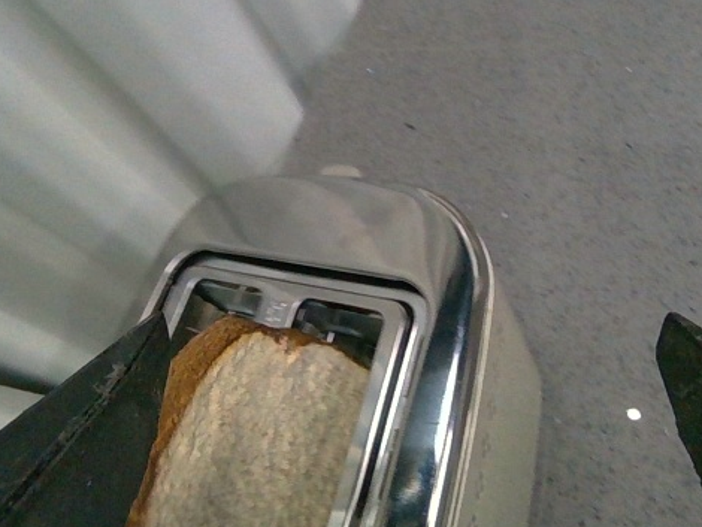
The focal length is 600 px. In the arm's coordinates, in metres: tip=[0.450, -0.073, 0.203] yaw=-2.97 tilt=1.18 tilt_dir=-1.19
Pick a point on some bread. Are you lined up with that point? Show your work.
Bread: pixel (259, 403)
Spot straight below the gripper: (604, 516)
Gap right in the picture ≈ -0.088 m
Gap up in the picture ≈ 0.019 m
Picture right, in the arm's axes = (cos(yaw), sin(yaw)) = (cos(-2.97), sin(-2.97)) = (-0.985, -0.171)
Picture up, in the arm's axes = (-sin(yaw), cos(yaw)) = (0.171, -0.985)
Move = gap right × picture right + gap up × picture up = -0.088 × (-0.985, -0.171) + 0.019 × (0.171, -0.985) = (0.090, -0.004) m
New position = tip + move = (0.450, -0.073) + (0.090, -0.004) = (0.540, -0.077) m
Distance to move = √(0.090² + (-0.004)²) = 0.090 m
Lined up (within 0.02 m)? 0.090 ≥ 0.02, so no
